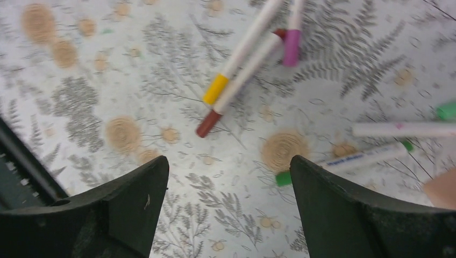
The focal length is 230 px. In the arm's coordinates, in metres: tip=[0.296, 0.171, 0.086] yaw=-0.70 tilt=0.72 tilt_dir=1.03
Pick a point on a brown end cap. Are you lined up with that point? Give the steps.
Brown end cap: at (213, 117)
Spot straight below the gripper: (242, 136)
Gap right in the image ≈ -0.027 m
Gap up in the image ≈ 0.019 m
Image right, in the arm's axes = (cos(yaw), sin(yaw)) = (cos(-0.70), sin(-0.70)) = (0.765, -0.644)
Image up, in the arm's axes = (-sin(yaw), cos(yaw)) = (0.644, 0.765)
Move = gap right · image right + gap up · image up = -0.027 · (0.765, -0.644) + 0.019 · (0.644, 0.765) = (-0.008, 0.032) m
Target = tip + move = (0.296, 0.171) + (-0.008, 0.032) = (0.288, 0.203) m
Length of the move = √((-0.008)² + 0.032²) = 0.033 m
Lined up (within 0.02 m)? 0.033 ≥ 0.02, so no
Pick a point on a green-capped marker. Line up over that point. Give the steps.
Green-capped marker: at (445, 115)
Spot straight below the gripper: (242, 136)
Gap right in the image ≈ 0.174 m
Gap up in the image ≈ 0.021 m
Image right, in the arm's axes = (cos(yaw), sin(yaw)) = (cos(-0.70), sin(-0.70)) = (0.765, -0.644)
Image up, in the arm's axes = (-sin(yaw), cos(yaw)) = (0.644, 0.765)
Move = gap right · image right + gap up · image up = 0.174 · (0.765, -0.644) + 0.021 · (0.644, 0.765) = (0.147, -0.096) m
Target = tip + move = (0.296, 0.171) + (0.147, -0.096) = (0.443, 0.075) m
Length of the move = √(0.147² + (-0.096)²) = 0.176 m
Lined up before the move (within 0.02 m)? 0.176 ≥ 0.02, so no
